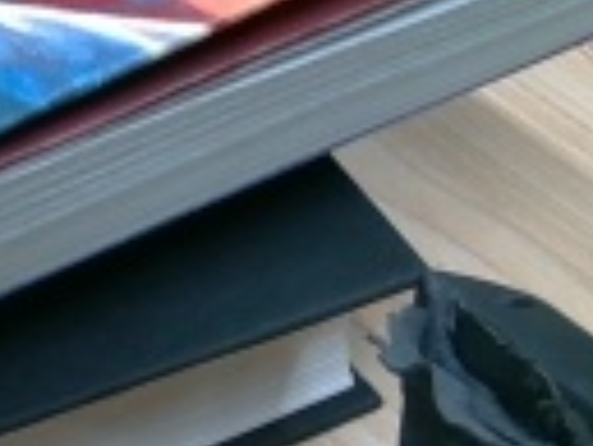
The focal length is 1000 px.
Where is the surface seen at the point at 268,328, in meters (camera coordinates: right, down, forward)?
(-0.004, 0.015, 0.144)

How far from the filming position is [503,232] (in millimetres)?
219

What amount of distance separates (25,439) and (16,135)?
0.055 meters

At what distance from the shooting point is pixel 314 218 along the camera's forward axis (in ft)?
0.522

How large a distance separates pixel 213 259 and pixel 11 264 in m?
0.041

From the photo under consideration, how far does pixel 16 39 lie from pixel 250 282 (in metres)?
0.054

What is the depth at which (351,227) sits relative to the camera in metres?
0.159

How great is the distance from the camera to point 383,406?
0.603 ft

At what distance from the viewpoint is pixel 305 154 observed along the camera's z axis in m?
0.142

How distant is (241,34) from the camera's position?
121mm

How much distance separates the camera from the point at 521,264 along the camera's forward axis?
0.214 metres

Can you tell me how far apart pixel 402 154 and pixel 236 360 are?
0.279ft

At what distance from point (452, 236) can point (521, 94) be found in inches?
2.06

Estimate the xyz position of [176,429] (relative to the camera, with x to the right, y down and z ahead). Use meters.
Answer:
(-0.019, 0.033, 0.160)

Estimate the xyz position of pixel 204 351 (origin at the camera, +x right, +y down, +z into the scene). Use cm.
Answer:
(-1.3, 1.8, 13.9)

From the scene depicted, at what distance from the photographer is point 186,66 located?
11.6cm

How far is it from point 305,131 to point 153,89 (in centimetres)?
3.1

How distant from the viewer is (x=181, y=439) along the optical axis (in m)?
0.162
